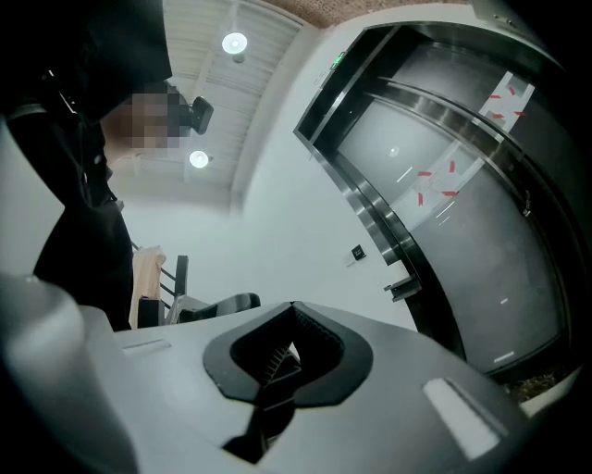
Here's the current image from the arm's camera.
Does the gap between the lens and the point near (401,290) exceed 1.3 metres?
no

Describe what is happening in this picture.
A tilted fisheye view over a grey gripper shows a person in dark clothes on the left, a white wall and ceiling lights, and a dark-framed glass door with red markings on the right.

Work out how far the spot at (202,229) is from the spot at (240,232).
1.17 metres

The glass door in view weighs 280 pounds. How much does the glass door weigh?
280 pounds

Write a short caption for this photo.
Gripper view near a glass door

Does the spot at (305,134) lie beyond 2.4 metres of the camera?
no

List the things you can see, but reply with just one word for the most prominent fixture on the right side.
Door

